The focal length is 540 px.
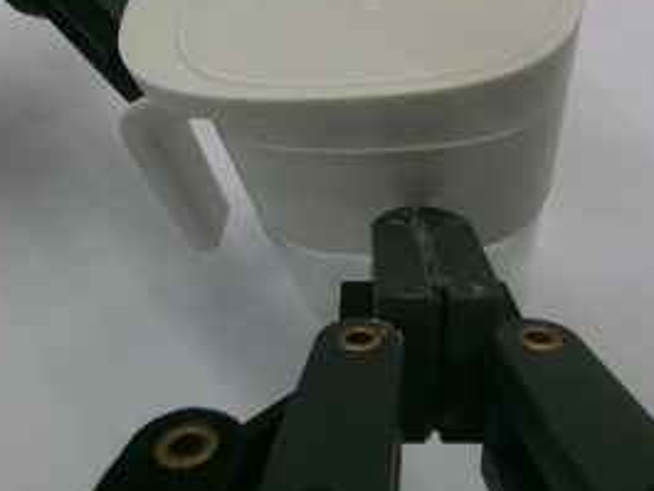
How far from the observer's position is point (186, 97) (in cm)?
10.1

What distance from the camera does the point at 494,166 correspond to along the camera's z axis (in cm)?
9.6

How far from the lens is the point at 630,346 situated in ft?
0.526

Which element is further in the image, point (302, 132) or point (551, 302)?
point (551, 302)

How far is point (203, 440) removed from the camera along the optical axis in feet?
0.197

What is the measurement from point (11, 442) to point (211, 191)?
0.360 feet

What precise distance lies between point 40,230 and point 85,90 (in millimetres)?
92

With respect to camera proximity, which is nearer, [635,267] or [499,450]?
[499,450]

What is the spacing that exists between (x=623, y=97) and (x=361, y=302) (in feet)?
0.614

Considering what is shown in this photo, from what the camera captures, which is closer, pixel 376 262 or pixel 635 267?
pixel 376 262

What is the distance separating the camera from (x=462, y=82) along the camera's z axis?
8.6cm

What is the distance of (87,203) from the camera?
24.8cm

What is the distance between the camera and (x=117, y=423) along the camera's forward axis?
18.7 cm

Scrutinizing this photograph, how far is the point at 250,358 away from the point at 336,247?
8.1 cm

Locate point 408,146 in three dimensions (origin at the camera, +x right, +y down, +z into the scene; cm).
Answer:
(1.4, -1.7, 8.9)

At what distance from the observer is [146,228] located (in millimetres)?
232

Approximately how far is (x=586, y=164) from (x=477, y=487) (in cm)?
12.6

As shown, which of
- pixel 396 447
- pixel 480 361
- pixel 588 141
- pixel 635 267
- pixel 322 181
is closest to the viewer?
pixel 396 447

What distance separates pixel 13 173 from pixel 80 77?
0.067 metres

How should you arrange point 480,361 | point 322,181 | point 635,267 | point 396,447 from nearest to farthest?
point 396,447 → point 480,361 → point 322,181 → point 635,267

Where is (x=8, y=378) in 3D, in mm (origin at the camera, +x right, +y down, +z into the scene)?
(-115, 48, 207)

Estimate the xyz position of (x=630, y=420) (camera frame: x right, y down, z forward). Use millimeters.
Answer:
(32, 18, 54)

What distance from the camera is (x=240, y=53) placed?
0.316ft
